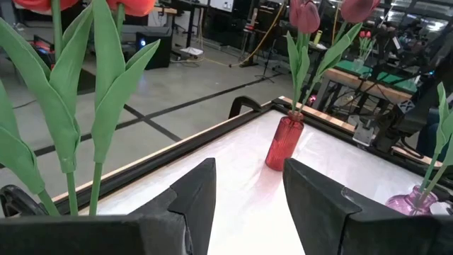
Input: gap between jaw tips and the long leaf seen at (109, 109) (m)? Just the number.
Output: 0.106
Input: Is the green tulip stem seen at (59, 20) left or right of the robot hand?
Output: left
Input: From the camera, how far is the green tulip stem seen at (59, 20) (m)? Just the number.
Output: 0.132
